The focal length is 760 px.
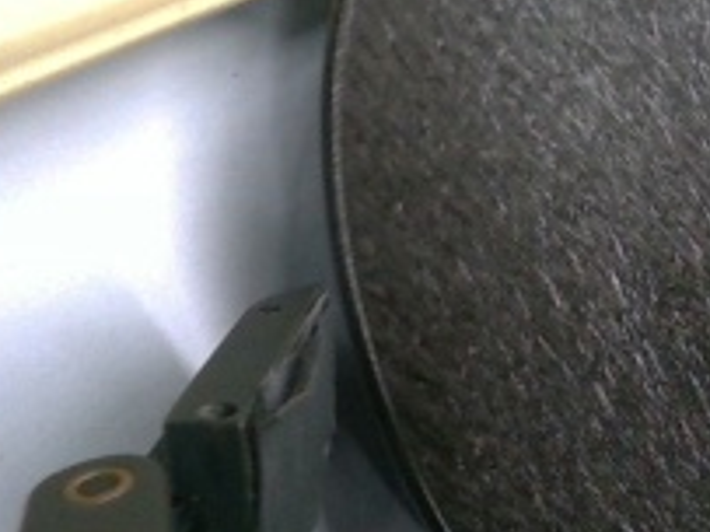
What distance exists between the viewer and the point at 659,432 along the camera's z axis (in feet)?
0.557

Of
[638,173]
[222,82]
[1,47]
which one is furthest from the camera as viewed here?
[638,173]

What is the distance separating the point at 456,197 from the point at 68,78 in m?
0.066

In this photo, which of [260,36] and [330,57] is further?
[260,36]

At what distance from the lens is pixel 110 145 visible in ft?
0.394

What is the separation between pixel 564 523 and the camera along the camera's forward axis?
13.8cm

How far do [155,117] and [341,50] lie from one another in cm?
3.1

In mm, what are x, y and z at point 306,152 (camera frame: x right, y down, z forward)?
(-8, -20, 141)

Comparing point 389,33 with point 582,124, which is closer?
point 389,33

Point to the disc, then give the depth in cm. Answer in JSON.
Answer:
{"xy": [578, 260], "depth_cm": 16.6}

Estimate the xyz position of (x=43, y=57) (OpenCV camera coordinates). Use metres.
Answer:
(-0.042, -0.029, 0.113)

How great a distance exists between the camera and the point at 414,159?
13.3 cm

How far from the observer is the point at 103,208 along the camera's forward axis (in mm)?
118

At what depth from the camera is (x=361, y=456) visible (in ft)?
0.442

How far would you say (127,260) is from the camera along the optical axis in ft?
0.387

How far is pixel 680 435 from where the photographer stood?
0.569ft

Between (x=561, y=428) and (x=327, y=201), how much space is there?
0.071 metres

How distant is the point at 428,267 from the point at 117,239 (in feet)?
0.161
